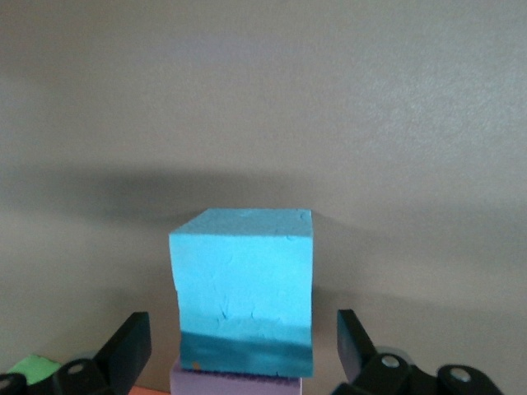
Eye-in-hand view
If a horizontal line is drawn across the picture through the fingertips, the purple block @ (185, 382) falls below it.
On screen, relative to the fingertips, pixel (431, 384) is lower.
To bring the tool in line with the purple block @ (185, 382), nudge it left.
